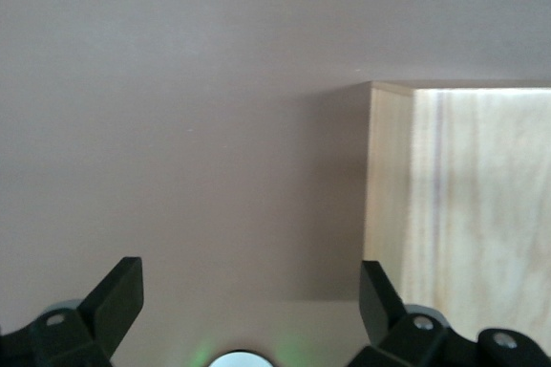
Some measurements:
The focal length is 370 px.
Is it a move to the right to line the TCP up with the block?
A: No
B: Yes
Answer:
B
